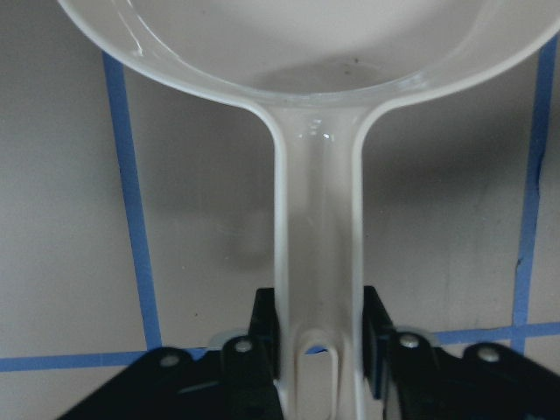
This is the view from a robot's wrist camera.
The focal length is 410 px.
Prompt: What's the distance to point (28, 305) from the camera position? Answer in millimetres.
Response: 250 mm

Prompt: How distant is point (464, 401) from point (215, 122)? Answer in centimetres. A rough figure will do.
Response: 18 cm

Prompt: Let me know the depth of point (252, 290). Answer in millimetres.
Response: 253 mm

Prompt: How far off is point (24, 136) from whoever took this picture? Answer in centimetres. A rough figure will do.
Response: 23 cm

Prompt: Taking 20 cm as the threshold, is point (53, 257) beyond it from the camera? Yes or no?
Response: yes

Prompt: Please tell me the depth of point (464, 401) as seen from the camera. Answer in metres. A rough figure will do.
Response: 0.10 m

